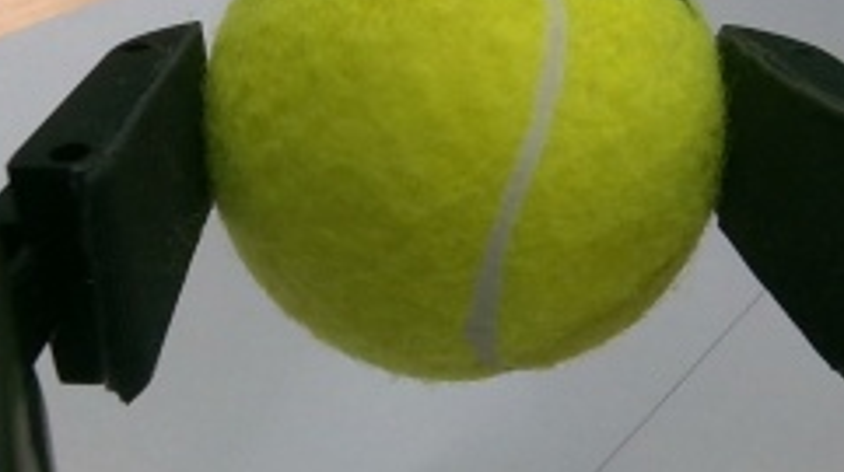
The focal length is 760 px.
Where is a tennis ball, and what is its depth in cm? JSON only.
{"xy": [464, 99], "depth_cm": 6.6}
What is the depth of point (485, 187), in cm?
6.7
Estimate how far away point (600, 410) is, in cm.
26.4
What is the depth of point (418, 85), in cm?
6.7
